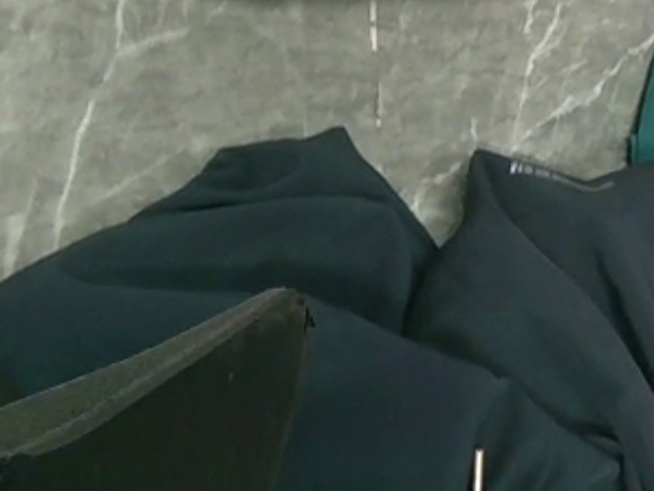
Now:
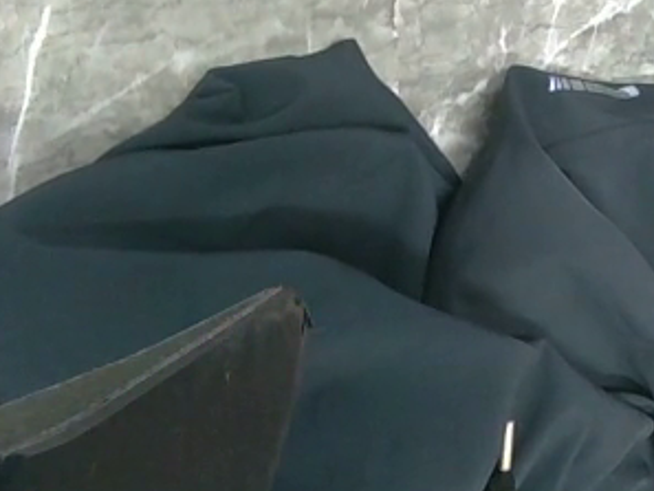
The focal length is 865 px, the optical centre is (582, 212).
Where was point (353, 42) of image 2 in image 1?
[342, 129]
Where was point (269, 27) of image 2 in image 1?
[272, 117]
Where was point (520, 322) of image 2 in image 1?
[489, 363]
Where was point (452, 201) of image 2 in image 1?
[429, 265]
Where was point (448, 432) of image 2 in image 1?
[418, 446]
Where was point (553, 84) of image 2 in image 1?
[515, 168]
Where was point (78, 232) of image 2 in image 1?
[108, 273]
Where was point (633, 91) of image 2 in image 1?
[591, 174]
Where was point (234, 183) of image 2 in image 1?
[238, 238]
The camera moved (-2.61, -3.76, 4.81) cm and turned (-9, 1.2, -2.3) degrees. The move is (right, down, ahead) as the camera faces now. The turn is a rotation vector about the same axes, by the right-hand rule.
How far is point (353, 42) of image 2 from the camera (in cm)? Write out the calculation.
Same point in image 1: (342, 129)
Lens distortion: small
Without the rotation = (342, 129) rotated by (9, -1.2, 2.3) degrees = (321, -23)
Parallax in y = -23 - 42 = -65 px
Pixels from centre = -23 - 212 = -235 px
Depth = (focal length * move down - pixels from centre * move ahead) / parallax = (865 * (-3.76) - (-235) * 4.81) / (-65) = (-3252.4 - (-1130.35)) / (-65) = -2122.05 / (-65) = 32.6 cm
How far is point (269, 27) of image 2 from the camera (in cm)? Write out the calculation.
Same point in image 1: (272, 117)
Lens distortion: small
Without the rotation = (272, 117) rotated by (9, -1.2, 2.3) degrees = (248, -39)
Parallax in y = -39 - 27 = -66 px
Pixels from centre = -39 - 212 = -251 px
Depth = (focal length * move down - pixels from centre * move ahead) / parallax = (865 * (-3.76) - (-251) * 4.81) / (-66) = (-3252.4 - (-1207.31)) / (-66) = -2045.09 / (-66) = 31.0 cm
